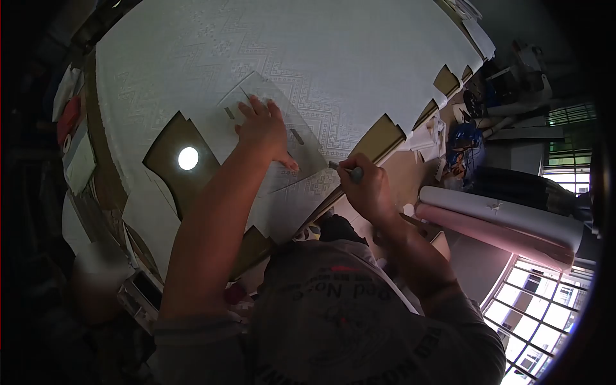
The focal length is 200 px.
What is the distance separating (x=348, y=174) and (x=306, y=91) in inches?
8.85

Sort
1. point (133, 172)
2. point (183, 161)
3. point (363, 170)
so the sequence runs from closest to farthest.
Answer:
point (363, 170)
point (133, 172)
point (183, 161)

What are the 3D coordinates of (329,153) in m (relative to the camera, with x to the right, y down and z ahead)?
(0.053, -0.074, 0.422)

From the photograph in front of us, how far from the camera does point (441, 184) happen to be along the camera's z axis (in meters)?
1.43

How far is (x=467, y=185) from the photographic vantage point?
1444 mm

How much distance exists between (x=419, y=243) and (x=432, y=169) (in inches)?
60.59

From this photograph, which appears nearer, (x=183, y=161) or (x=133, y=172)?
(x=133, y=172)

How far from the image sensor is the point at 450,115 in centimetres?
155.1

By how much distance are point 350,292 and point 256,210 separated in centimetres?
24.9

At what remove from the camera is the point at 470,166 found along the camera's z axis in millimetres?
1385

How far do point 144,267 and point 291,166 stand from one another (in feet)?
1.57

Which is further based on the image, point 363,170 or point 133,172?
point 133,172

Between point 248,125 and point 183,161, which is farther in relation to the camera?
point 183,161

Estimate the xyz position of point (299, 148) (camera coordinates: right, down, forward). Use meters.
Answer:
(-0.012, -0.084, 0.414)

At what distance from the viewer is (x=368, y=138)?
438 mm

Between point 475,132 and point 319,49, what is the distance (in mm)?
1891

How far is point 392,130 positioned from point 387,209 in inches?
9.58

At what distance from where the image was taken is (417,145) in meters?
1.40

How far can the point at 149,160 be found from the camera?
1.218 ft

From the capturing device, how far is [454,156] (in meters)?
1.48

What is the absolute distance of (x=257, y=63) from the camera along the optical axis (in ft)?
1.31

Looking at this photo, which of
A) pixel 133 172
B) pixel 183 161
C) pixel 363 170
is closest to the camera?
pixel 363 170

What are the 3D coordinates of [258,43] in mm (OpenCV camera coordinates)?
(-119, -373, 397)
